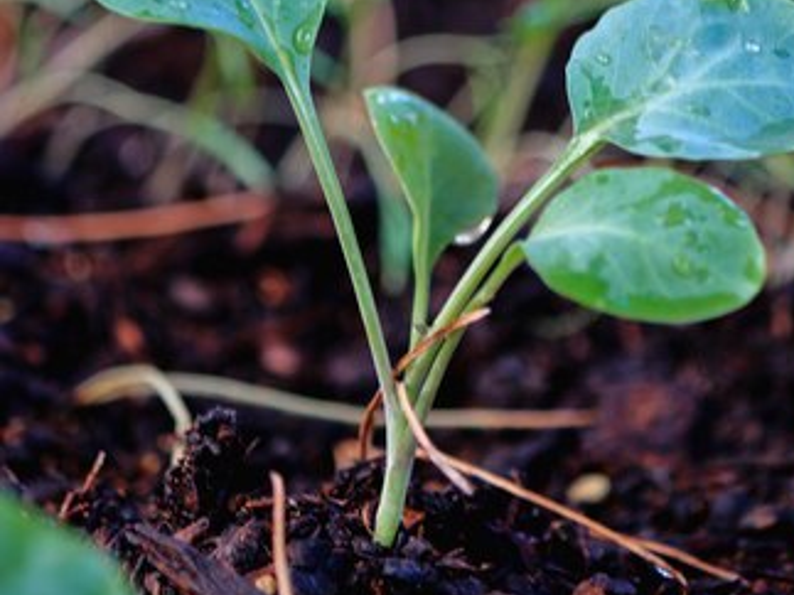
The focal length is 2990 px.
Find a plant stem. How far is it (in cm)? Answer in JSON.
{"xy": [350, 254], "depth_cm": 36.3}
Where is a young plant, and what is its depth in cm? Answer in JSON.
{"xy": [625, 99], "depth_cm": 36.6}
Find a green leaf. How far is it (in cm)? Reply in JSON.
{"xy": [716, 74], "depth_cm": 36.3}
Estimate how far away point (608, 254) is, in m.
0.356
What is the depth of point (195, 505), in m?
0.378
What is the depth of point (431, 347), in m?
0.367
